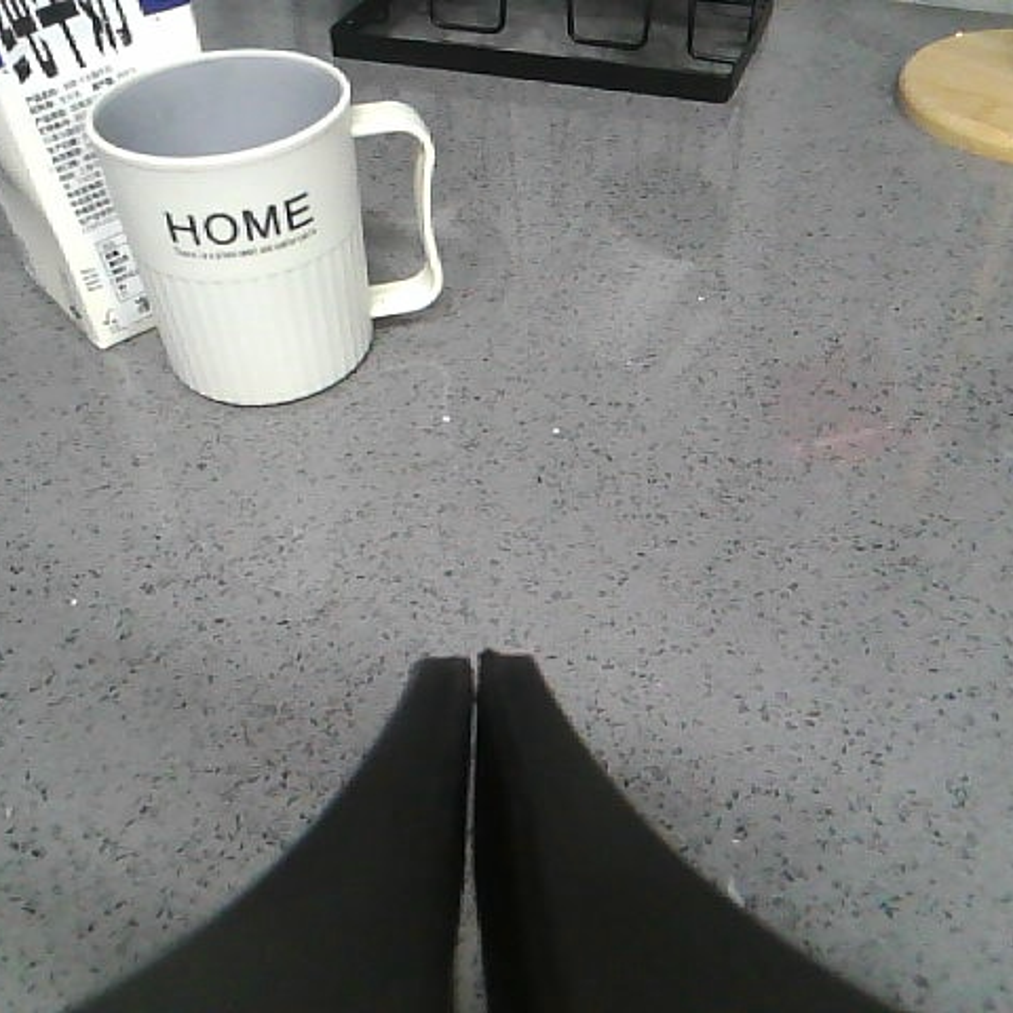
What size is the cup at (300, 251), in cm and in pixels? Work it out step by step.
Actual span ≈ 12.3 cm
Edge pixels: (228, 50), (345, 376)
Apparent span = √((345 − 228)² + (376 − 50)²) = 346 px
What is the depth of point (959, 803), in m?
0.261
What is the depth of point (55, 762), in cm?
27.9
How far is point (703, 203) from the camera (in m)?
0.470
